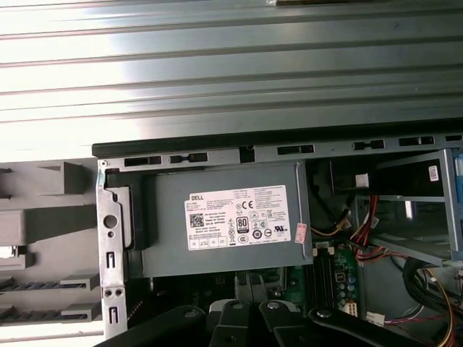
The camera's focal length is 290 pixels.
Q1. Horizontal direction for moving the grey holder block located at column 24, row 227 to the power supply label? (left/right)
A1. Right.

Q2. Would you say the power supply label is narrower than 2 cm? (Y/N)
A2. N.

